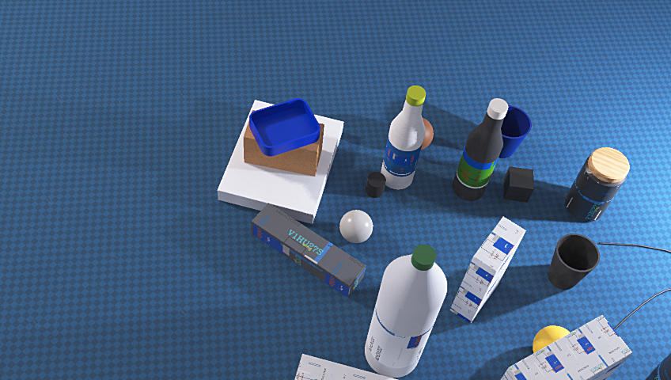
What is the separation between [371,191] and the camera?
55.84 inches

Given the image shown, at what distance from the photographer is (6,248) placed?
1321 millimetres

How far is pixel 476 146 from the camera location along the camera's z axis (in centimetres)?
132.8

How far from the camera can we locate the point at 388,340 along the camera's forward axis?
114.5 cm

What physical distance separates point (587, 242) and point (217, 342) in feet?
2.05

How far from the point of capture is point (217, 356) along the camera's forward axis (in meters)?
1.24

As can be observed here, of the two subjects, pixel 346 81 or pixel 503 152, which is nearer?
pixel 503 152

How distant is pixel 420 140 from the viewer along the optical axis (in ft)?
4.40

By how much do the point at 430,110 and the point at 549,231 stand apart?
331 millimetres

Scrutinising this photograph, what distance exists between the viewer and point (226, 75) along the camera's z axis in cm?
157.1

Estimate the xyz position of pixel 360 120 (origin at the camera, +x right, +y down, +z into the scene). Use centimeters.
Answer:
(4.8, -13.3, 153.1)

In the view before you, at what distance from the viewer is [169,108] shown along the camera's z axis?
1514 mm

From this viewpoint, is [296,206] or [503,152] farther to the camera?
[503,152]

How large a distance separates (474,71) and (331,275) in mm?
580

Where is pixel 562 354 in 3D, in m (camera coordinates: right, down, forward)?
(0.297, 0.215, 1.045)

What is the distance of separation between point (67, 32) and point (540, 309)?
1.06 meters

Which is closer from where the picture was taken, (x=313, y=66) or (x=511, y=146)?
(x=511, y=146)
